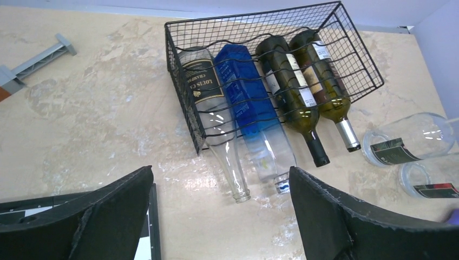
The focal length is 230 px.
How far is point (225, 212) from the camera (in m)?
0.450
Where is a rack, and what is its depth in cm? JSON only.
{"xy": [241, 29], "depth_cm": 58.2}
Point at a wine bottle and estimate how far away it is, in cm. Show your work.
Pixel: (196, 59)
Edges: (193, 47), (242, 201)
Apparent size = √((242 − 193)² + (201 − 47)²) = 162 px
Actual size ≈ 29.3 cm
Distance from the camera = focal length × actual size ÷ apparent size = 230 × 29.3 ÷ 162 = 41.6 cm
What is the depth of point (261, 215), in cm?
46.4
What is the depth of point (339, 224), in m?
0.080
